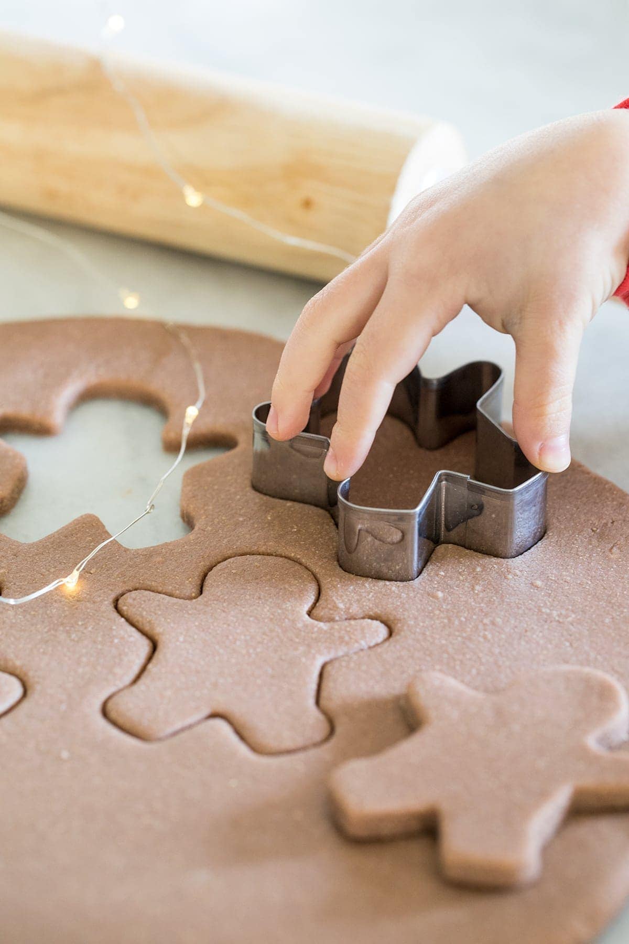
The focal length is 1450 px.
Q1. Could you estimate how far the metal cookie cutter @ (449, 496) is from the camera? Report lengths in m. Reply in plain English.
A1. From where the picture was taken, the metal cookie cutter @ (449, 496) is about 0.358 meters away.

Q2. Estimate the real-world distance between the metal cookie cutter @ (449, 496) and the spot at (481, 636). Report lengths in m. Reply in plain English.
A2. The distance of the metal cookie cutter @ (449, 496) from the spot at (481, 636) is about 0.038 meters.

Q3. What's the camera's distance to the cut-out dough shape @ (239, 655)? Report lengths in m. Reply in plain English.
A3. The distance between the camera and the cut-out dough shape @ (239, 655) comes out to 0.337 meters.

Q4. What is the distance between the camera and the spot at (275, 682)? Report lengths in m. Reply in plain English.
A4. In this image, the depth of the spot at (275, 682) is roughly 0.331 meters.

